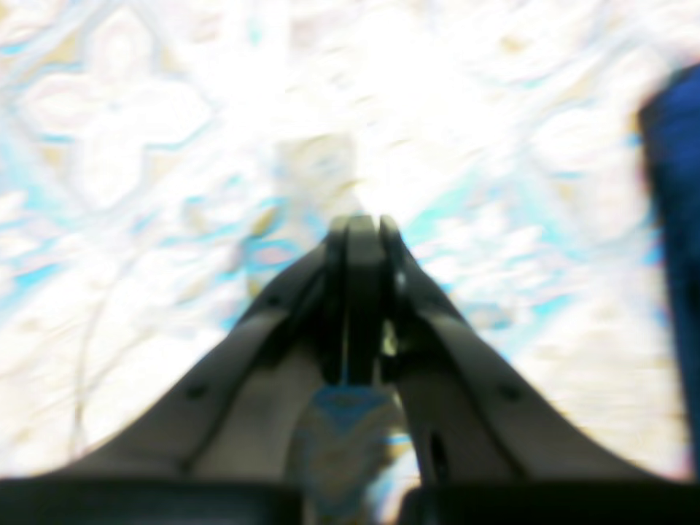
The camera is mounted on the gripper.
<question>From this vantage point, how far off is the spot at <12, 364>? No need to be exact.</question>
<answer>It's roughly 0.19 metres from the lens.</answer>
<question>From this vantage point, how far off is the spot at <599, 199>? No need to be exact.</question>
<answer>It's roughly 0.20 metres from the lens.</answer>
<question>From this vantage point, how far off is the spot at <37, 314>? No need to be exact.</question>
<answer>It's roughly 0.19 metres from the lens.</answer>
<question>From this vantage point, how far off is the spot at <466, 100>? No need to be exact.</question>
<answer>It's roughly 0.19 metres from the lens.</answer>
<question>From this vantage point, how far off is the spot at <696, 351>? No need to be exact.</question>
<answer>It's roughly 0.19 metres from the lens.</answer>
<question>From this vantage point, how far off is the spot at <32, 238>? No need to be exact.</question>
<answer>It's roughly 0.19 metres from the lens.</answer>
